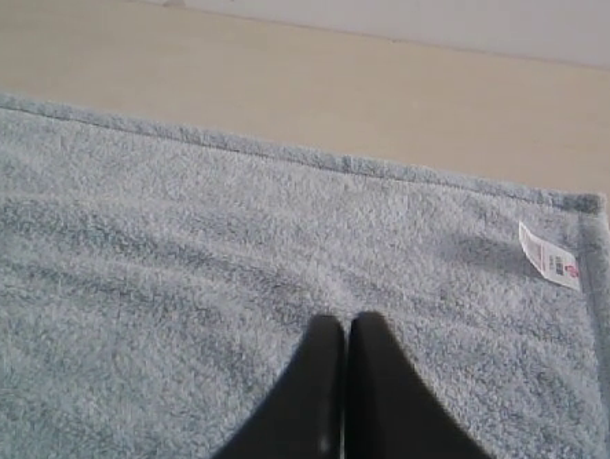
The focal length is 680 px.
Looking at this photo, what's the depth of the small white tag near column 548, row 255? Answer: 0.412 m
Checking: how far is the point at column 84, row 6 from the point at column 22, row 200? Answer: 0.325 m
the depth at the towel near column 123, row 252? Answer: 0.394 m
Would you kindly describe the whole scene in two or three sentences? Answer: A fluffy grey-blue towel is spread over a beige surface, with gentle ripples running across it. A small white tag with printing on it sticks up near the towel's right edge. Dark gripper fingers reach in from the bottom of the view.
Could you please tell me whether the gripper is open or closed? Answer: The gripper appears to be closed, or very nearly so, with its two dark fingers almost touching.
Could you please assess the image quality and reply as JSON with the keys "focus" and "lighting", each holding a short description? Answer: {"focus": "slightly soft, with the dark gripper in the foreground blurred", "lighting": "fairly even and somewhat muted"}
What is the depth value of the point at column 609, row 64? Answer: 0.641 m
